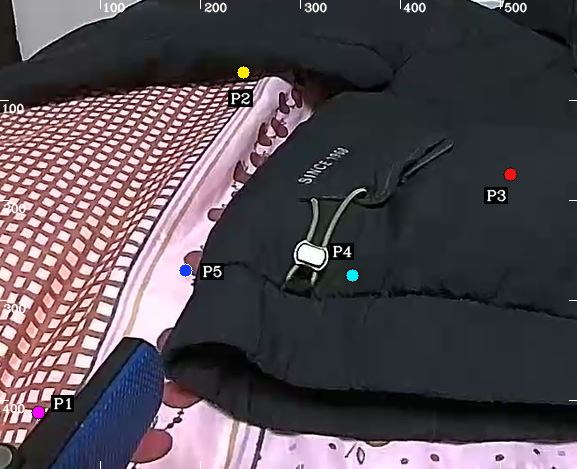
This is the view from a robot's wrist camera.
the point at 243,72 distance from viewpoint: 41.8 cm.
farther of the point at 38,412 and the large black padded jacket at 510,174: The large black padded jacket at 510,174.
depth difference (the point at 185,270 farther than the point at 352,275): 4.4 cm.
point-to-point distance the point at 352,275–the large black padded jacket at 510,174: 11.0 cm.
